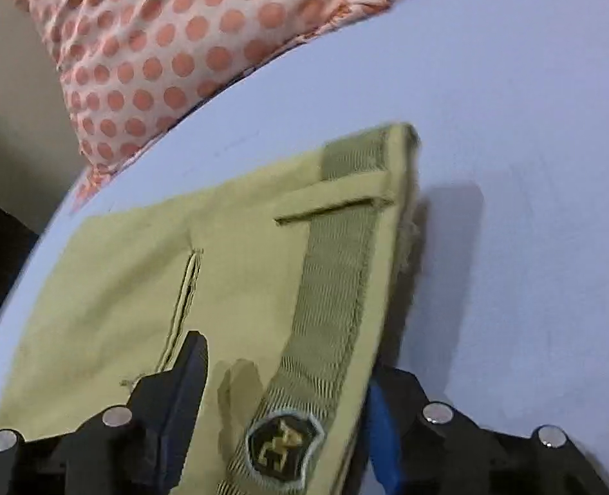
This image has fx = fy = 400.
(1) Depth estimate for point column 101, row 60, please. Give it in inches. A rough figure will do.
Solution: About 16 inches
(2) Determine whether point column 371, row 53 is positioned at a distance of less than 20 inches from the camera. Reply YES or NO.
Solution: YES
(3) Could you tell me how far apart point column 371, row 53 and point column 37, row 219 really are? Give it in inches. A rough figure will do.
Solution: About 49 inches
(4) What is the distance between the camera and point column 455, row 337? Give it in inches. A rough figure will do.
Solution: About 5 inches
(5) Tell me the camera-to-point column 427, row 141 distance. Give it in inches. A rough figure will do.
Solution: About 7 inches
